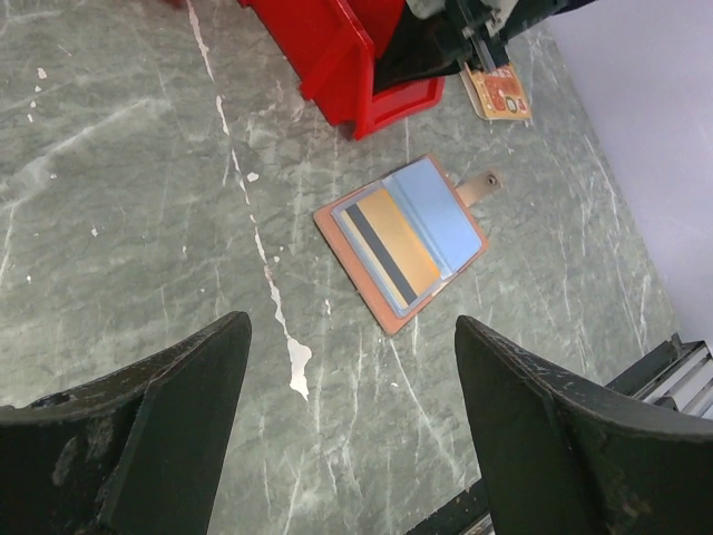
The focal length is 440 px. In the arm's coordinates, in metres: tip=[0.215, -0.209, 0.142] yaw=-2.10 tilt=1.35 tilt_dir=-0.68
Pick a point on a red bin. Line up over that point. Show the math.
Red bin: pixel (332, 39)
Spot straight below the gripper: (231, 382)
Offset right in the picture ~ 0.020 m
Offset up in the picture ~ 0.228 m
Picture right, in the arm's axes = (cos(yaw), sin(yaw)) = (cos(-2.10), sin(-2.10)) = (-0.505, -0.863)
Picture up, in the arm's axes = (-sin(yaw), cos(yaw)) = (0.863, -0.505)
Move = offset right * picture right + offset up * picture up = 0.020 * (-0.505, -0.863) + 0.228 * (0.863, -0.505) = (0.187, -0.132) m
Target = tip + move = (0.215, -0.209) + (0.187, -0.132) = (0.402, -0.341) m
Length of the move = sqrt(0.187**2 + (-0.132)**2) = 0.229 m
Already lined up (within 0.02 m)? 0.229 >= 0.02, so no
